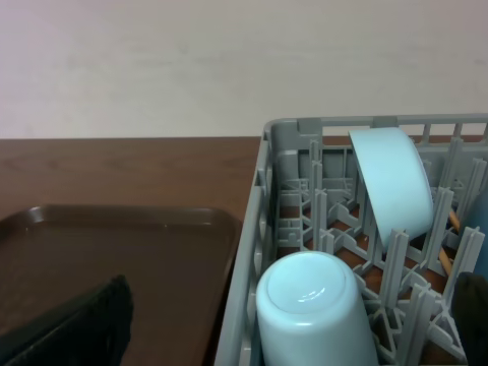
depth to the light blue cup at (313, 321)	15.9 cm
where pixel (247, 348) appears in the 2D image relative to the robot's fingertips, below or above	below
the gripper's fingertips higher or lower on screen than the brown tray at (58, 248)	lower
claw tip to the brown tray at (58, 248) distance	37.1 cm
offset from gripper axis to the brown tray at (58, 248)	left by 25.4 cm; down by 14.8 cm
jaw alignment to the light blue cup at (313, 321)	right by 1.4 cm; down by 5.7 cm
